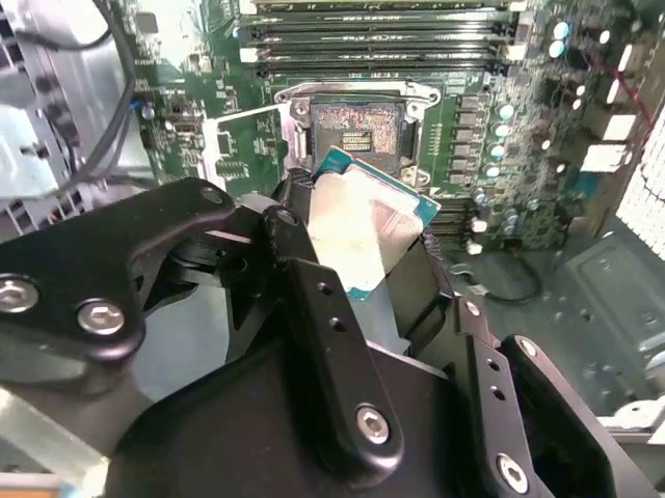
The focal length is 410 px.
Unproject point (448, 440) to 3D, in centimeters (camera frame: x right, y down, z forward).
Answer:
(2.2, 3.6, 7.6)

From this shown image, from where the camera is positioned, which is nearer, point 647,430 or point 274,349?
point 274,349

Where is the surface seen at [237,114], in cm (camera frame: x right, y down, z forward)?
(-5.9, -8.5, 26.2)

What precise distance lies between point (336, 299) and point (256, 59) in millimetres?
190

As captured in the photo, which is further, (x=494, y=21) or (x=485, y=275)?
(x=485, y=275)

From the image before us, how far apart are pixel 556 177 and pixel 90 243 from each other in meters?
0.296

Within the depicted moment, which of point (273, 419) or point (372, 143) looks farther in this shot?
point (372, 143)

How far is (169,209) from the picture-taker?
9.0 cm

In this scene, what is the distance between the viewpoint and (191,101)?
260 millimetres

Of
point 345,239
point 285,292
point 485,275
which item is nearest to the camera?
point 285,292

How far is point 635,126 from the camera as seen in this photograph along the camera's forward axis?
0.769ft

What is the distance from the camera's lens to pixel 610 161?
24.6 centimetres

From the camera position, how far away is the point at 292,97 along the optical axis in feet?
0.835

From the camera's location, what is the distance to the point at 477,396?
80mm

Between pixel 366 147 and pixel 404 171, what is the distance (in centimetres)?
3.1

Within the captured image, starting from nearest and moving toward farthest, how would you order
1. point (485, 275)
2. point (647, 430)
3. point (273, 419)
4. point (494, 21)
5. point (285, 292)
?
1. point (273, 419)
2. point (285, 292)
3. point (647, 430)
4. point (494, 21)
5. point (485, 275)

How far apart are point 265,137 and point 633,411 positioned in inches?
10.01

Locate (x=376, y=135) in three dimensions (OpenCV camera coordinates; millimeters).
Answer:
(30, -72, 265)

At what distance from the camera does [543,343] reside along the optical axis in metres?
0.249

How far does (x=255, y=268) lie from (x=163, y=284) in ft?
0.073

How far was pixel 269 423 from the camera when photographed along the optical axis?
62 mm

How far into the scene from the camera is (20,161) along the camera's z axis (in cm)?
19.7

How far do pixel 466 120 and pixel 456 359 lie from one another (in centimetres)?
20.0
